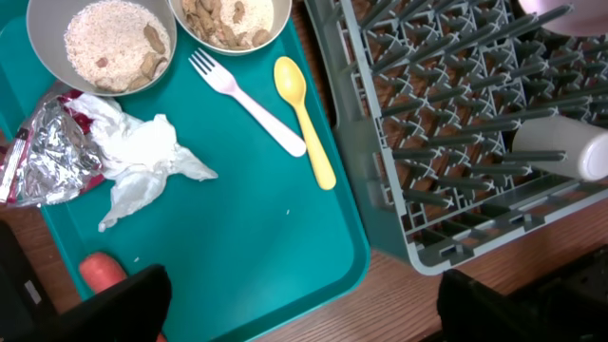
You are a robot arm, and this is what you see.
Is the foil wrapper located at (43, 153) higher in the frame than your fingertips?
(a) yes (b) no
(a)
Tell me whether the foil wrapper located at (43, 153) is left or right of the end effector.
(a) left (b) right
(a)
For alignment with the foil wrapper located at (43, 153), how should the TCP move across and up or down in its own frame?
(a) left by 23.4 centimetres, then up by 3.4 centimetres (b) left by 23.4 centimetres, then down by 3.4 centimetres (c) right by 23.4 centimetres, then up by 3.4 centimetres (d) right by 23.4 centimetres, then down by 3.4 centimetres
(b)
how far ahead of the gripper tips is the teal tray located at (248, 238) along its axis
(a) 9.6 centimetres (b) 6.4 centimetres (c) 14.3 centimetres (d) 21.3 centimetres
(d)
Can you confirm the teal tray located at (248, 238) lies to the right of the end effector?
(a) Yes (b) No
(b)
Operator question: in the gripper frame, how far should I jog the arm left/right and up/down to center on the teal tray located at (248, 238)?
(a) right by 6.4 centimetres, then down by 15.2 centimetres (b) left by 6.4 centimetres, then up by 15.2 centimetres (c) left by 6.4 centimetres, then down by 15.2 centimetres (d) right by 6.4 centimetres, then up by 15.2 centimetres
(c)
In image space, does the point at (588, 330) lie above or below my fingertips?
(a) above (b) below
(b)
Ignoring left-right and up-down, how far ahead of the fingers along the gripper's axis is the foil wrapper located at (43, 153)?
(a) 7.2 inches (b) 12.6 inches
(a)
